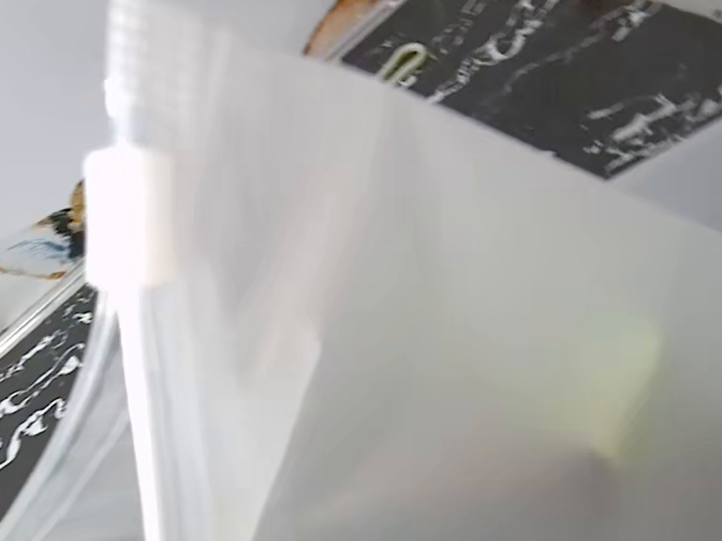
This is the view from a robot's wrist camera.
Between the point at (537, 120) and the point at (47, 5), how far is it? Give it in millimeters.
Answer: Roughly 394 mm.
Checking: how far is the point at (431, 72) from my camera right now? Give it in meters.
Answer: It's 0.593 m away.
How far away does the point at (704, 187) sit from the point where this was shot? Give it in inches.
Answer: Maybe 18.5 in.
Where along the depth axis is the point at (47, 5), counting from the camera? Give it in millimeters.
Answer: Close to 500 mm.
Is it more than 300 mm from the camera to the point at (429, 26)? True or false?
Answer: True
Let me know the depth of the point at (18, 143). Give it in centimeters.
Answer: 53.7 cm or so.
